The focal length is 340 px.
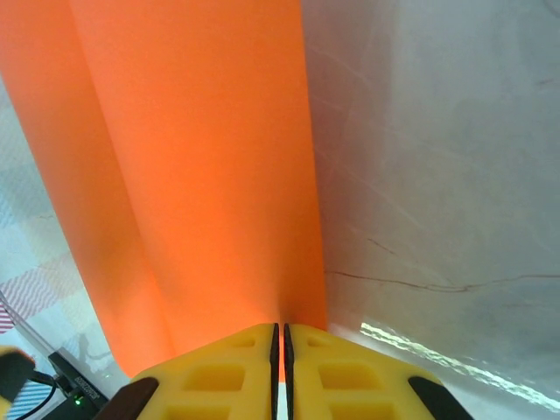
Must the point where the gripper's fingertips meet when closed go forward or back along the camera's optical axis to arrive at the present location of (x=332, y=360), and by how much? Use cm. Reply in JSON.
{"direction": "back", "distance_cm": 2.3}

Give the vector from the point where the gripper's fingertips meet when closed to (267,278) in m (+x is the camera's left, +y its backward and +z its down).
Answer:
(0.004, -0.005, -0.016)

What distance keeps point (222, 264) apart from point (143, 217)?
3.9 centimetres

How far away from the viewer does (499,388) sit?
75mm

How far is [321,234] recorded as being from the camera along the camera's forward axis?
8.7 centimetres

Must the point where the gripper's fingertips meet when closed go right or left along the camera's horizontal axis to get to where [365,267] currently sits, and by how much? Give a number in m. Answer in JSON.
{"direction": "right", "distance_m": 0.020}

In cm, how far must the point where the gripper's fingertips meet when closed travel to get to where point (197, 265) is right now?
3.9

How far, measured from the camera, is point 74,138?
4.94 inches

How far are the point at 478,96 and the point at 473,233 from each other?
2.5 centimetres

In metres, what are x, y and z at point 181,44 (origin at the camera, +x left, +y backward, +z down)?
(0.023, -0.084, -0.041)

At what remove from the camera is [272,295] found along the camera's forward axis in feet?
0.326

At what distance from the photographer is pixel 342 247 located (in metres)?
0.084

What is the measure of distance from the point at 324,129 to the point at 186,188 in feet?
0.158

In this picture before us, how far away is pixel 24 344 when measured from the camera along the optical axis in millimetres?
521

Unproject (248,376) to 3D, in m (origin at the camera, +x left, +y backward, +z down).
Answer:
(0.005, -0.064, 0.031)

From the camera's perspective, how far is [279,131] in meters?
0.079

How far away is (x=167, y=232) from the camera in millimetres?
117

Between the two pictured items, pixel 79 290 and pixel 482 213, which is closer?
pixel 482 213

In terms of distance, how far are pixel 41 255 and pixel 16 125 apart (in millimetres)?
130

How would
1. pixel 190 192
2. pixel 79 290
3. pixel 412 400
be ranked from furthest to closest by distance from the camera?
1. pixel 79 290
2. pixel 190 192
3. pixel 412 400

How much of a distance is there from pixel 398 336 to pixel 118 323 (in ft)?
0.418

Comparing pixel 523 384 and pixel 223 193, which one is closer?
pixel 523 384

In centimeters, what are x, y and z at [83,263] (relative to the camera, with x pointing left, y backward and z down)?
(8.4, -15.0, 2.3)

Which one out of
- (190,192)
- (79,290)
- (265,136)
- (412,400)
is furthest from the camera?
(79,290)

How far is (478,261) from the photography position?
66 millimetres

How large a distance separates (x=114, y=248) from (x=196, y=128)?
0.076 m

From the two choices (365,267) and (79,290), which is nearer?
(365,267)
